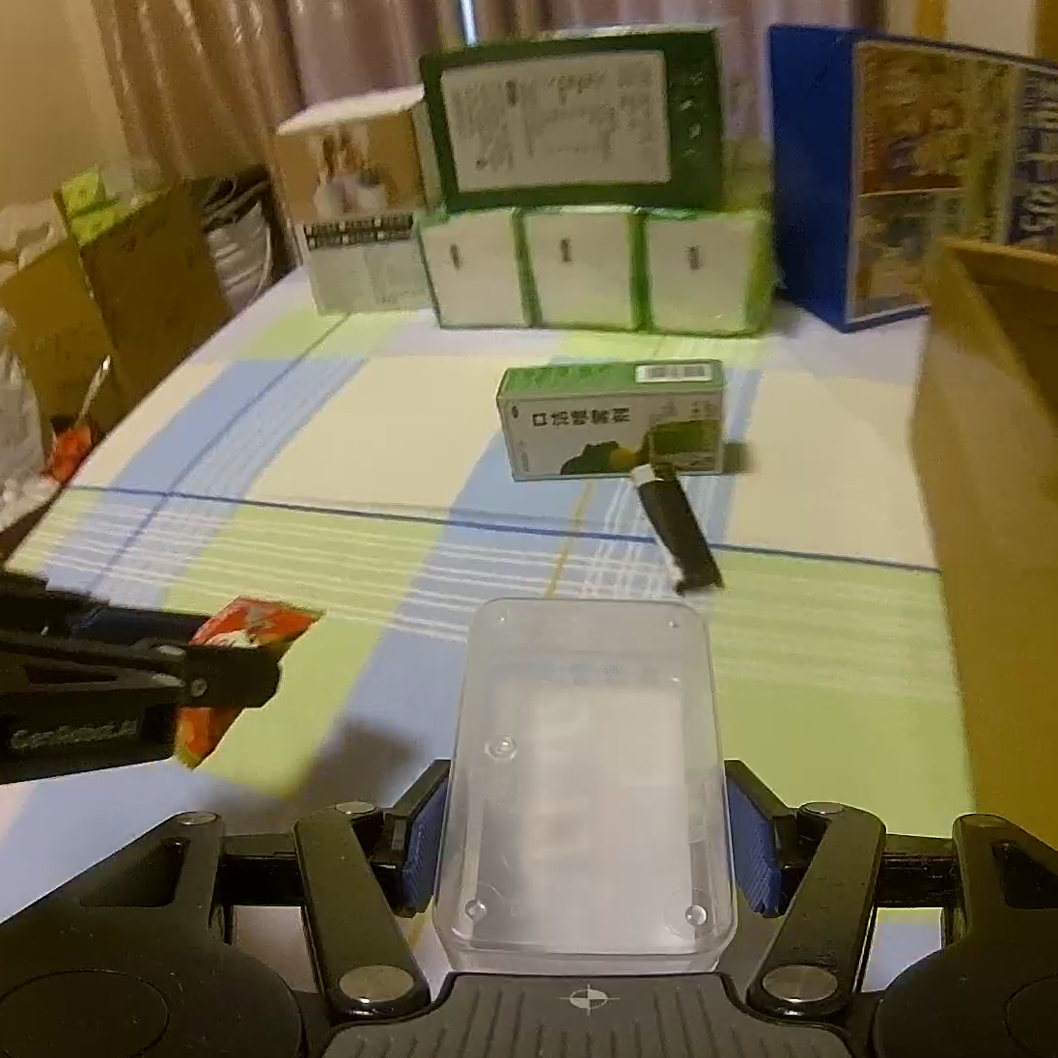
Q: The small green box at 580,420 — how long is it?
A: Approx. 11.5 cm.
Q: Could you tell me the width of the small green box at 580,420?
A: Approx. 6.0 cm.
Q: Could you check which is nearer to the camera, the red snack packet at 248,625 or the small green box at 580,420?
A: The red snack packet.
